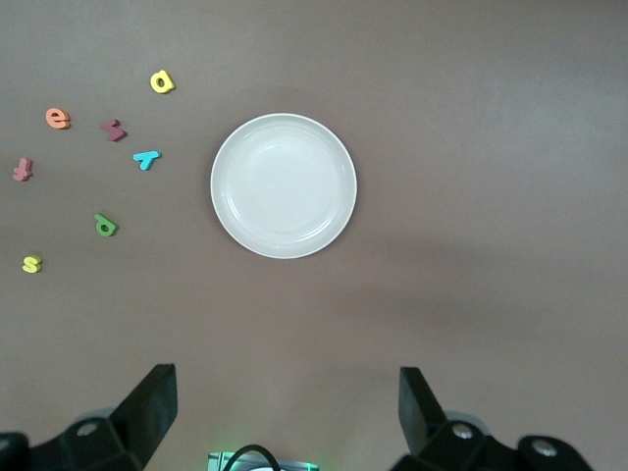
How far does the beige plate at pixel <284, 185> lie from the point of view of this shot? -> I'd say 21.1 in.
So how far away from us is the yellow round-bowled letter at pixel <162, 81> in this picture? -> Looks like 19.7 in.
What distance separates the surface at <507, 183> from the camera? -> About 21.6 in from the camera.
